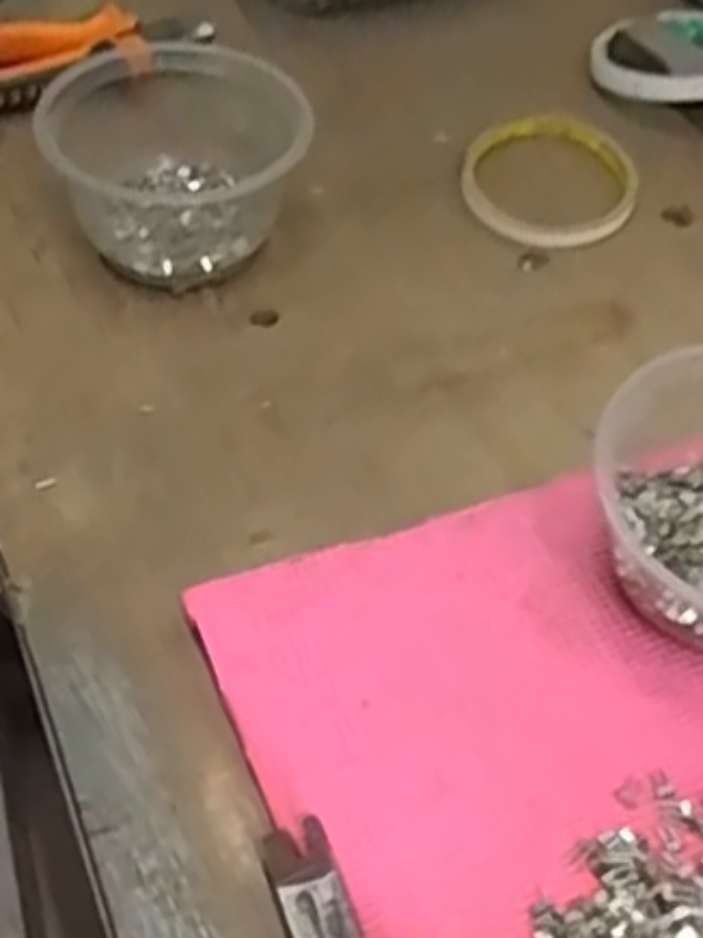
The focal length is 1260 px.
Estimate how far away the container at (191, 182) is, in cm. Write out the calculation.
Edge pixels: (33, 133), (313, 133)
Actual size ~ 12.6 cm
Size in pixels = 313 - 33 = 280 px
Depth = focal length * actual size / size in pixels = 1260 * 12.6 / 280 = 56.7 cm
